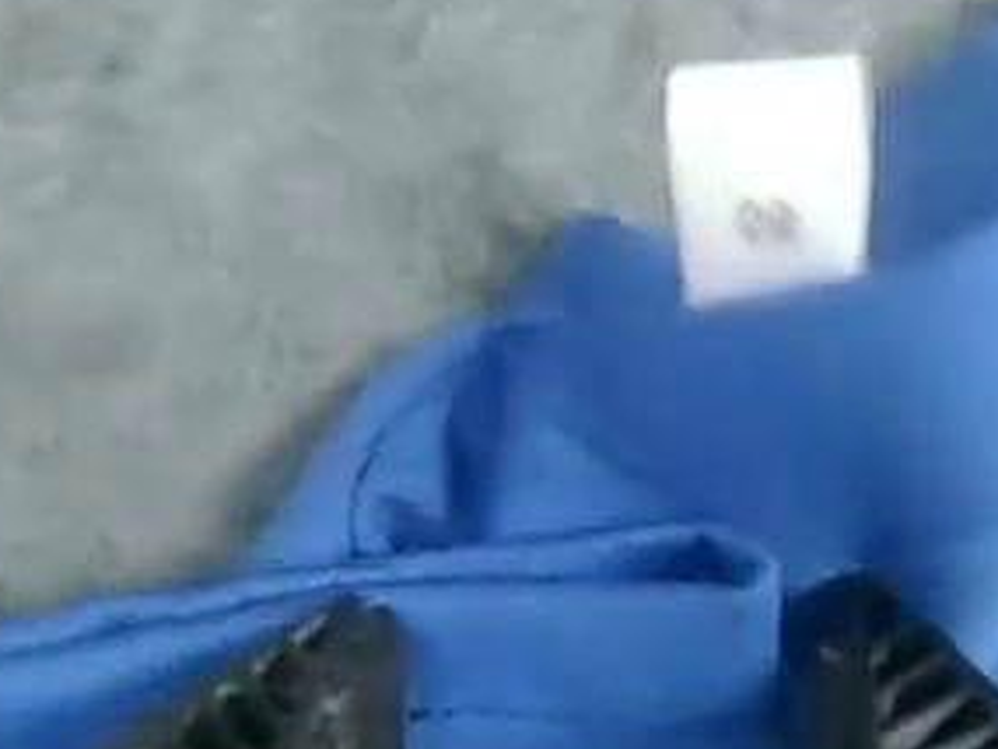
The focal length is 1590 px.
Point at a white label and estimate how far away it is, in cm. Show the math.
Pixel: (761, 173)
Edge pixels: (766, 62), (781, 289)
Size in pixels = sqrt((781 - 766)^2 + (289 - 62)^2) = 227 px
Actual size: about 1.9 cm
Depth = focal length * actual size / size in pixels = 1590 * 1.9 / 227 = 13.3 cm
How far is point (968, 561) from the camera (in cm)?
13.4
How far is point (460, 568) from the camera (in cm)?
13.3
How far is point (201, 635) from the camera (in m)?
0.131
